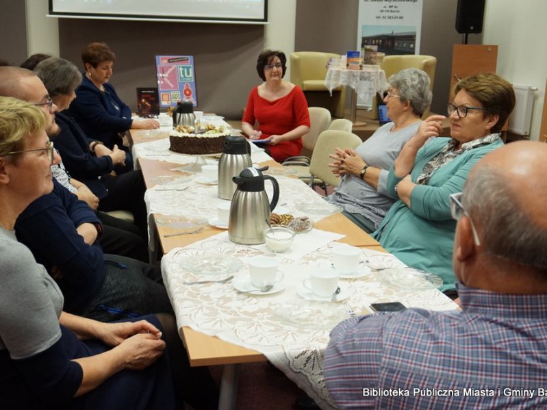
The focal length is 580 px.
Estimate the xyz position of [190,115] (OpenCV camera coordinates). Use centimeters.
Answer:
(-62, -67, 434)

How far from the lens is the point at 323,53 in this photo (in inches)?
291

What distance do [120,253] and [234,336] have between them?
1.58 metres

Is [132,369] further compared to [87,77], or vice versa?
[87,77]

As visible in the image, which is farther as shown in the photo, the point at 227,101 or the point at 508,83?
the point at 227,101

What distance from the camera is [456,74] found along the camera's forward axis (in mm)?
7167

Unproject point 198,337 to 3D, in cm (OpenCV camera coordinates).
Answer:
(-17, 31, 135)

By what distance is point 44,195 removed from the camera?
159cm

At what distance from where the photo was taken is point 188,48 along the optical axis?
7329 mm

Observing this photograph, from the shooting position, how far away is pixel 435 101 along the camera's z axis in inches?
333

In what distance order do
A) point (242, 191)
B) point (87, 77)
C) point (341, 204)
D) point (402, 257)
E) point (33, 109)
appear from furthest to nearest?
point (87, 77)
point (341, 204)
point (402, 257)
point (242, 191)
point (33, 109)

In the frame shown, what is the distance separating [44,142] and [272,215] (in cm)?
93

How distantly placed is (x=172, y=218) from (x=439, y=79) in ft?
23.2

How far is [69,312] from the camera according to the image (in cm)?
179

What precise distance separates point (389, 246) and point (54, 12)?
224 inches

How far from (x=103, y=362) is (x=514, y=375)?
1001mm

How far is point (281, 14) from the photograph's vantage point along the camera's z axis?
7.49 metres

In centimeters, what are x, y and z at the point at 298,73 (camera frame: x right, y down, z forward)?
(31, -163, 716)

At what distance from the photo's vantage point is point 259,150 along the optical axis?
3686 mm

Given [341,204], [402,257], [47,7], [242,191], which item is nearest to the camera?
[242,191]

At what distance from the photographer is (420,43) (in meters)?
8.37

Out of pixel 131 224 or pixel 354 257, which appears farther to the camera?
pixel 131 224

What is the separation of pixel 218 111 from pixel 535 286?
706 centimetres
